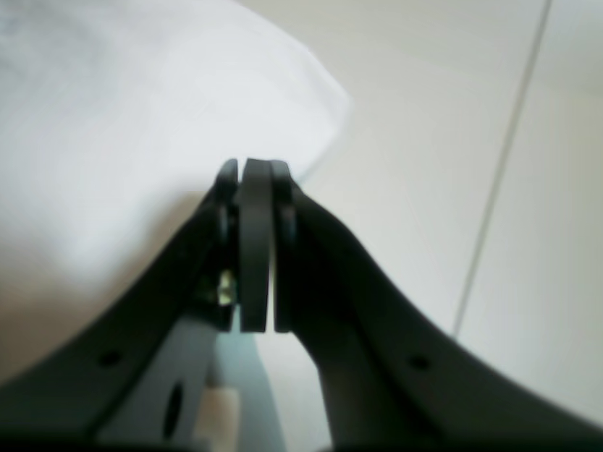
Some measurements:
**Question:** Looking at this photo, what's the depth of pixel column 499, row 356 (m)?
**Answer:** 0.192 m.

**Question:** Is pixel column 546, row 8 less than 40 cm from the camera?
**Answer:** Yes.

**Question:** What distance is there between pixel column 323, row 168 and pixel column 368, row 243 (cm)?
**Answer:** 4.4 cm.

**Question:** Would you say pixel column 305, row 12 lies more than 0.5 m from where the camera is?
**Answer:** No.

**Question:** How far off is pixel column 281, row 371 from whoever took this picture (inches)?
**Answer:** 6.9 in.

